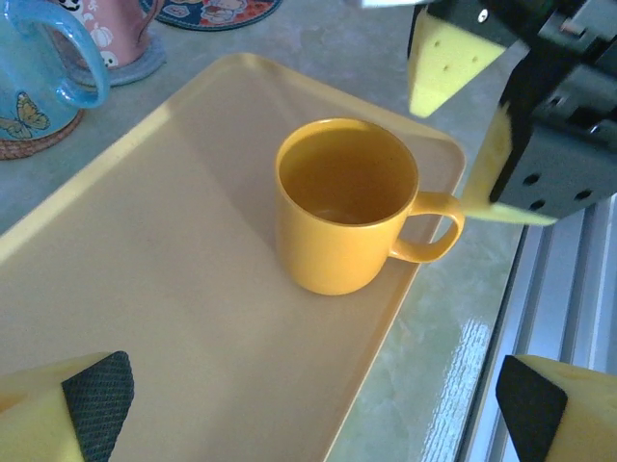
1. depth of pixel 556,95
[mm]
Approximately 122mm.
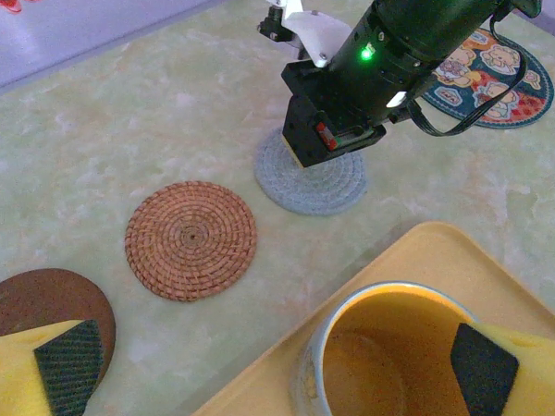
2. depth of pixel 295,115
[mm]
Approximately 282mm.
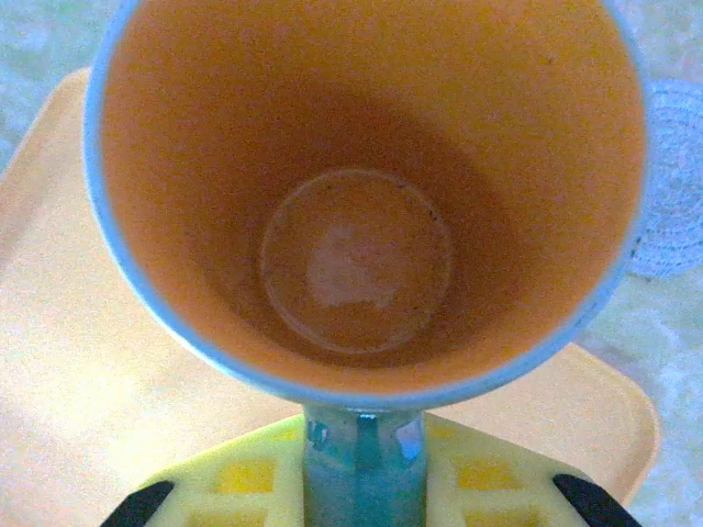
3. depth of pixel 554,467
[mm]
Approximately 65mm.
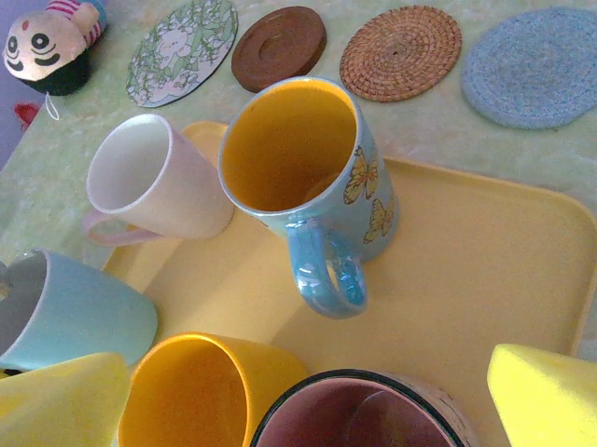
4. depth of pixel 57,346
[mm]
Approximately 234mm.
